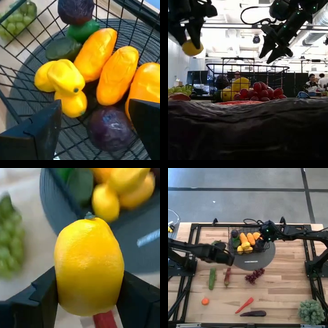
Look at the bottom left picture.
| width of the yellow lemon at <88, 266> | 4.0 centimetres. |
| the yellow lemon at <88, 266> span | 5.9 centimetres. |
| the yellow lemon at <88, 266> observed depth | 7.9 centimetres. |
